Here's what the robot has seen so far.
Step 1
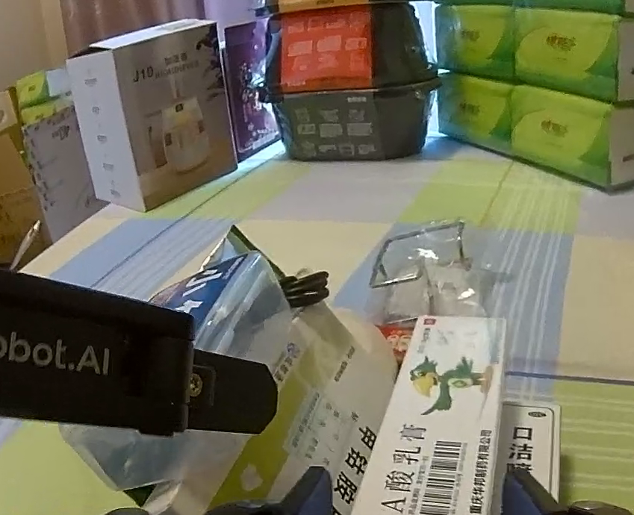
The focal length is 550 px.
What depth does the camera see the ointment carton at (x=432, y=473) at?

About 15.2 centimetres

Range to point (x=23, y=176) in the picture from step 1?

About 109.3 centimetres

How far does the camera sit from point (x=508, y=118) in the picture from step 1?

About 55.4 centimetres

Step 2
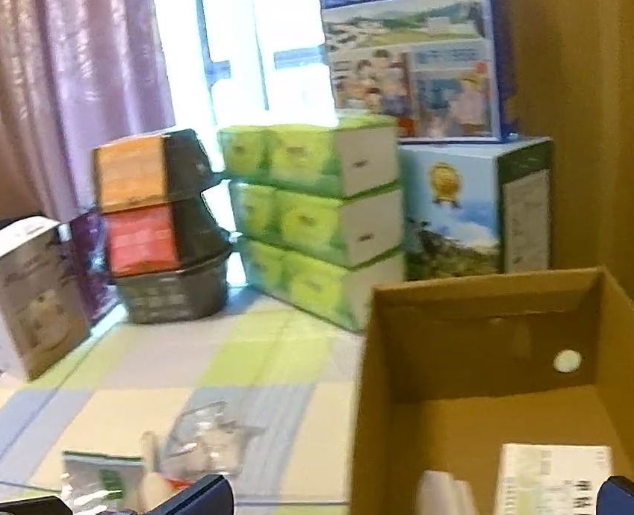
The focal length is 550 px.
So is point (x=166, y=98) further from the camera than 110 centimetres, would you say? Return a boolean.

True

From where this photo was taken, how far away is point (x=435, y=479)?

About 34.6 centimetres

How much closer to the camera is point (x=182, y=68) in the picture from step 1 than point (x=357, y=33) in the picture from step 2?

9.2 centimetres

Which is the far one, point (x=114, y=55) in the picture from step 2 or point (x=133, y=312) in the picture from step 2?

Point (x=114, y=55) in the picture from step 2

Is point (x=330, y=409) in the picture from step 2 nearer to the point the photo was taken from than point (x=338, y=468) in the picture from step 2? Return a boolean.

False

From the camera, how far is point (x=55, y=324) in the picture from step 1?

About 7.1 centimetres

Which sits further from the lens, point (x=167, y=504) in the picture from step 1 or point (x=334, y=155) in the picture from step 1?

Point (x=334, y=155) in the picture from step 1

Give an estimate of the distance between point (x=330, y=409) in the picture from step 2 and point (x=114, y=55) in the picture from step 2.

About 144.6 centimetres

